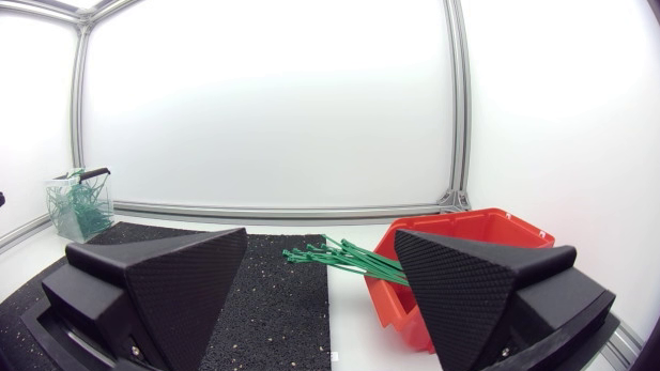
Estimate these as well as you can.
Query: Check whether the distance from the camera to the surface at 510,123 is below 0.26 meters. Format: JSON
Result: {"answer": false}
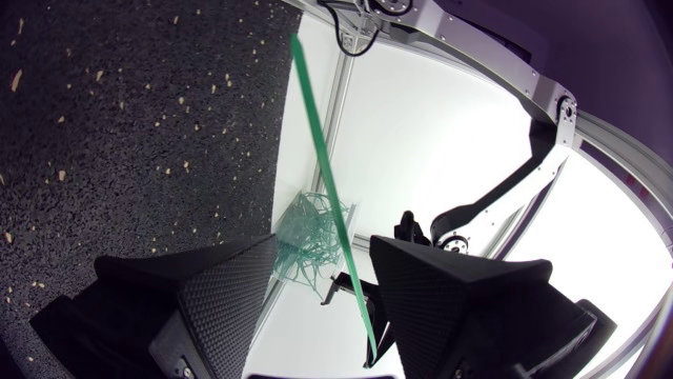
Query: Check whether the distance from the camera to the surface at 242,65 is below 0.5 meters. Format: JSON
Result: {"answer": true}
